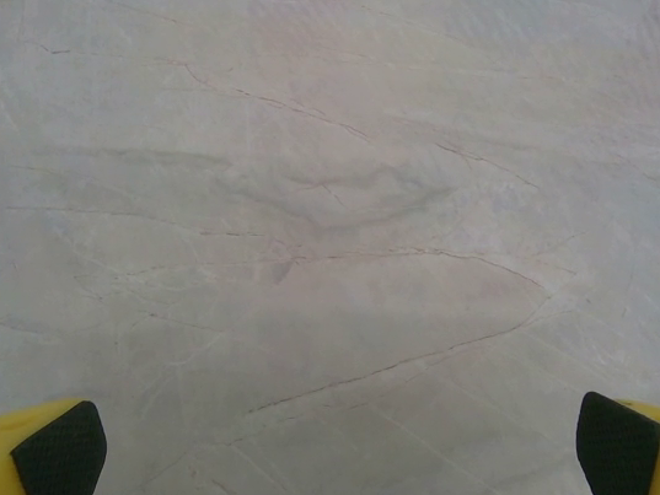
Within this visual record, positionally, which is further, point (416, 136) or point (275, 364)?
point (416, 136)

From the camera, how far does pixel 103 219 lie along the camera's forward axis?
0.617 feet

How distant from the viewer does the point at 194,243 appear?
18.5 cm

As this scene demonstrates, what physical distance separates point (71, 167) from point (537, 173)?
207 mm

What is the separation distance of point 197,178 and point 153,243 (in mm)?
37

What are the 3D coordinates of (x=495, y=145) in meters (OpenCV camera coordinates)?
(0.081, -0.050, 0.233)

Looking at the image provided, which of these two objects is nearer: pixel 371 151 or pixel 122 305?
pixel 122 305

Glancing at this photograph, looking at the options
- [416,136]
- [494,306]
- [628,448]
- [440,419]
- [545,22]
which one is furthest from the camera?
[545,22]

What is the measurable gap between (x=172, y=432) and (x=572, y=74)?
0.281m

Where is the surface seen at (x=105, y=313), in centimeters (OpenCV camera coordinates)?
(-7.6, 2.2, 16.4)

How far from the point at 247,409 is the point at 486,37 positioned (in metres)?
0.263

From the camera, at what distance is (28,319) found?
16.1 centimetres

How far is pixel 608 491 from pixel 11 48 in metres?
0.308

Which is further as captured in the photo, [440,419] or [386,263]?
[386,263]

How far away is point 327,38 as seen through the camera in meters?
0.280

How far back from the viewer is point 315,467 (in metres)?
0.140

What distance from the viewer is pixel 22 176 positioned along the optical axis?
198 mm

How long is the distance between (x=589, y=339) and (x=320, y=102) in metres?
0.161

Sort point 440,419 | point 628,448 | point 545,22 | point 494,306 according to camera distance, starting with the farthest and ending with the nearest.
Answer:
point 545,22 → point 494,306 → point 440,419 → point 628,448

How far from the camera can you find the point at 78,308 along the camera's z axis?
0.165 m

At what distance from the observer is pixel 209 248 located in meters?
0.184

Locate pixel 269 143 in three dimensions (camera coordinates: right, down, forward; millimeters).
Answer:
(-28, -48, 222)

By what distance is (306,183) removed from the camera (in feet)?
0.683
